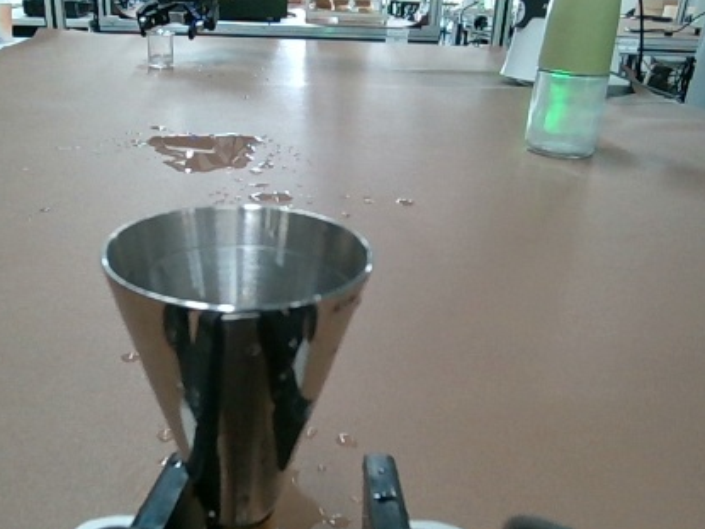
What's the distance from my viewpoint to the point at (581, 22)? No need to be exact. -> 64 cm.
Does the jigger at (236, 341) lie beyond 4 cm of the camera? -> Yes.
i need the depth for the point at (663, 278)
No need to be exact. -> 41 cm.
the point at (700, 375) further from lens than the point at (357, 68) -> No.
the depth at the point at (333, 499)? No need to be exact. -> 22 cm.
At what distance from the camera does the point at (257, 402) appear? No need to be exact. -> 11 cm.
Distance of the point at (648, 121) from the lens? No need to be exact. -> 89 cm.
